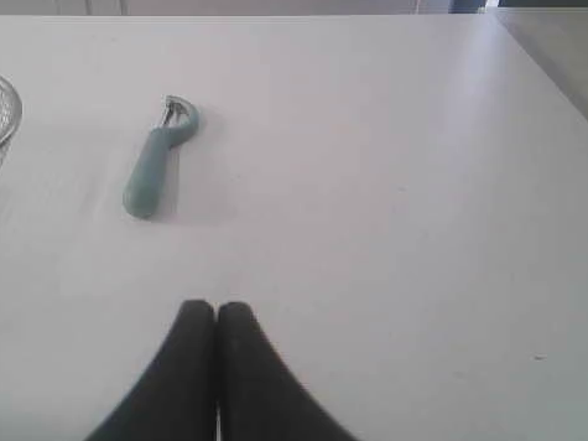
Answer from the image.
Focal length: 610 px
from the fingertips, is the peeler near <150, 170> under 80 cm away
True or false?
True
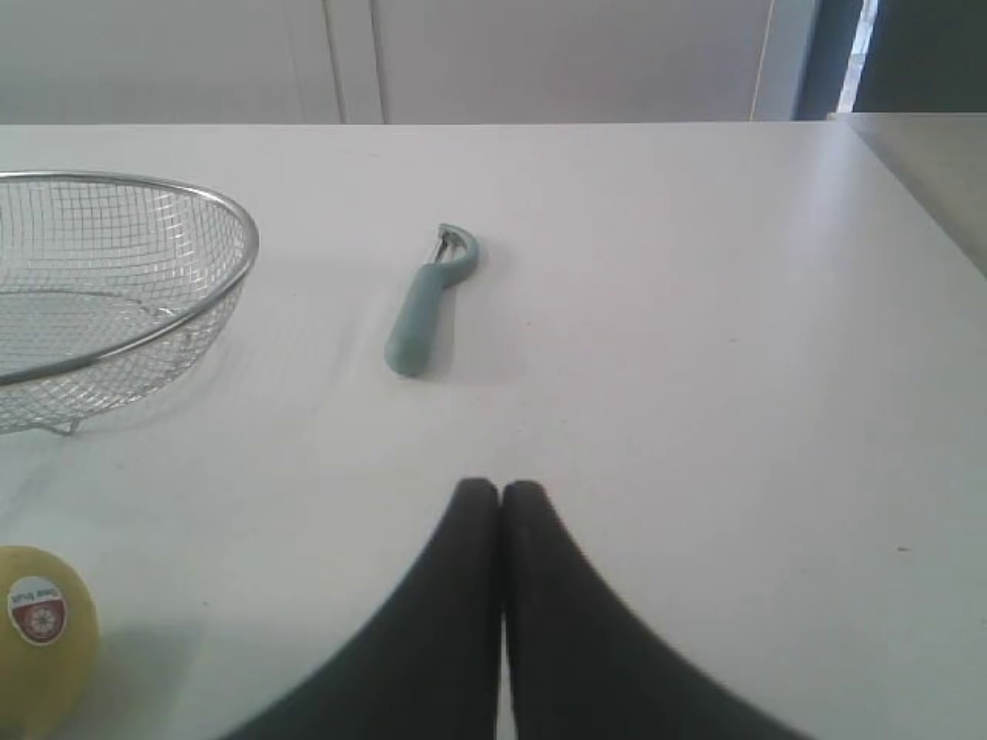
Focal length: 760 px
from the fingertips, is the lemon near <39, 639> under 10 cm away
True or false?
False
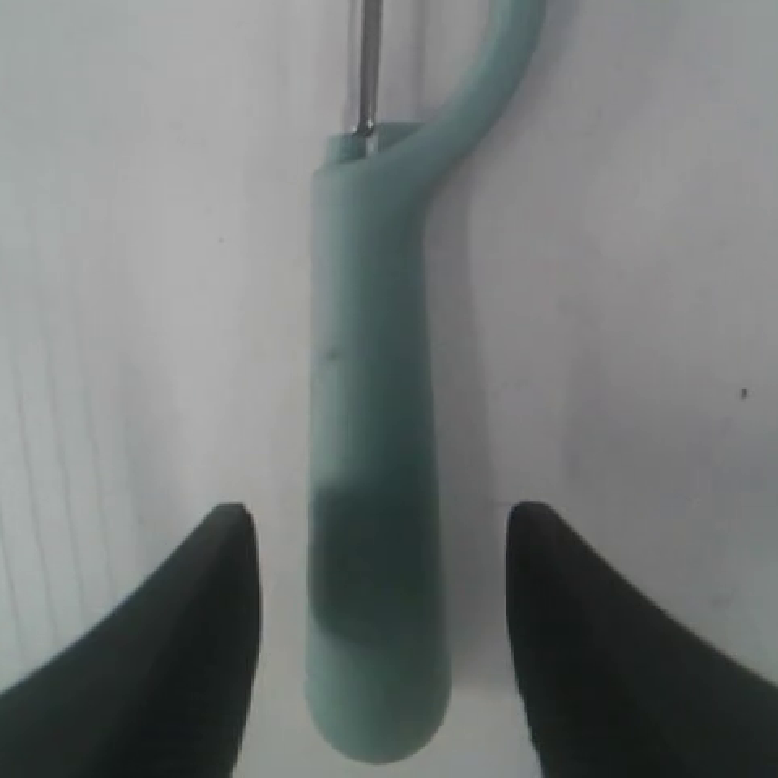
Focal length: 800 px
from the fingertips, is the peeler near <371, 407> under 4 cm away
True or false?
True
